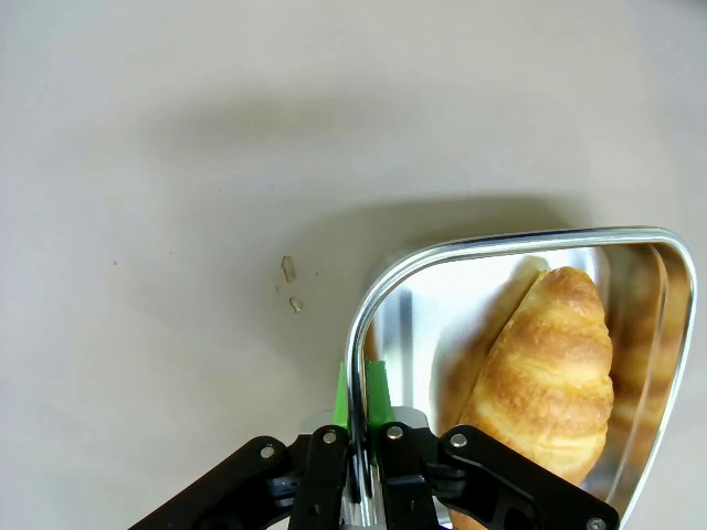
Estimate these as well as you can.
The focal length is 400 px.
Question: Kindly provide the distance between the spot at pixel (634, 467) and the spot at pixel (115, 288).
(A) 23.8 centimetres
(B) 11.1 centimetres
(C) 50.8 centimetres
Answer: A

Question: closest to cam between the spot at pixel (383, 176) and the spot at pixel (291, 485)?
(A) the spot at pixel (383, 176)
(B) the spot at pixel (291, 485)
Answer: B

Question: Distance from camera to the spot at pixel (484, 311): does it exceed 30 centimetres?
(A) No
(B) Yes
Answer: A

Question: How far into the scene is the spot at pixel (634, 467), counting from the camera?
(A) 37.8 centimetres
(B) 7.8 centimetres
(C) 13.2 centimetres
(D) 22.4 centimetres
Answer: C

